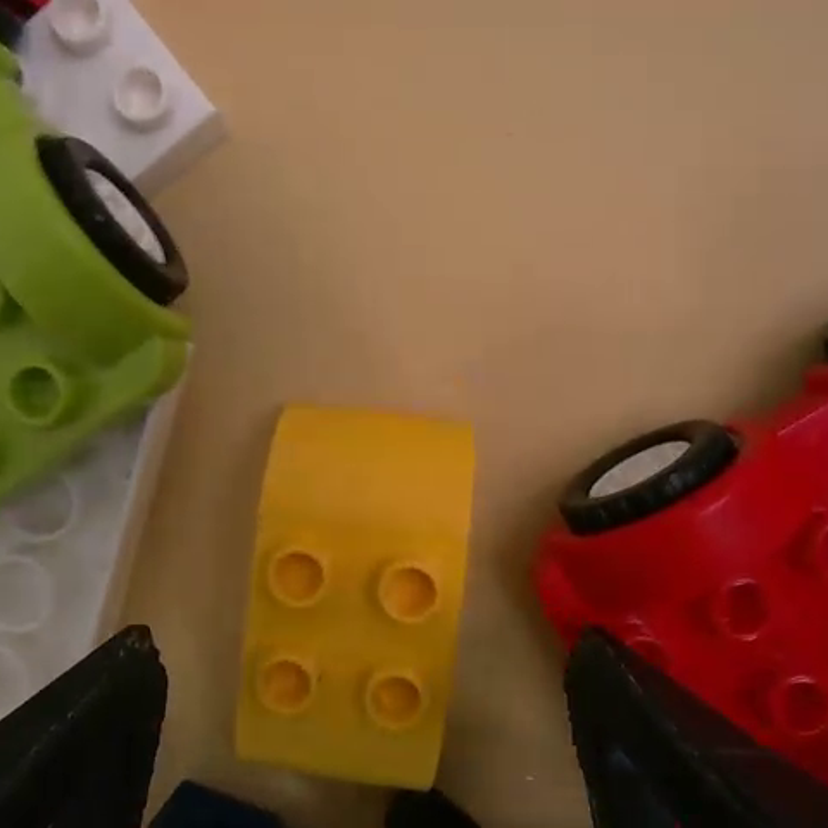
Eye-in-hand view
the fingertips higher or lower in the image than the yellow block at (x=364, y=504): Lower.
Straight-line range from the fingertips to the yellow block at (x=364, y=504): 23 millimetres.
